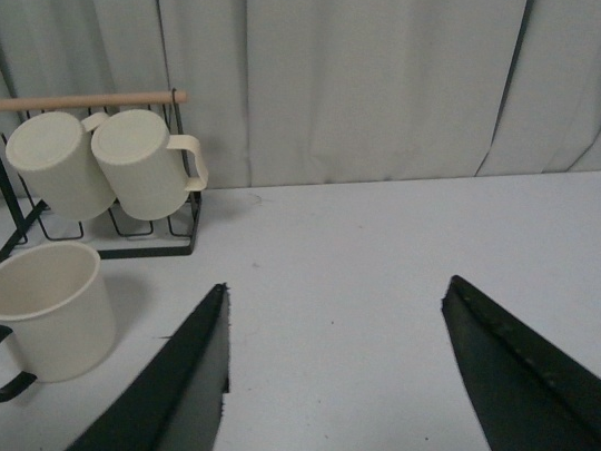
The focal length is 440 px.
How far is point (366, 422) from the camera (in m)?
0.34
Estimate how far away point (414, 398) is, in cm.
35.5
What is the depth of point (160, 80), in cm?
52.7
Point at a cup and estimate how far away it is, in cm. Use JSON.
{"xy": [47, 311], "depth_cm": 32.6}
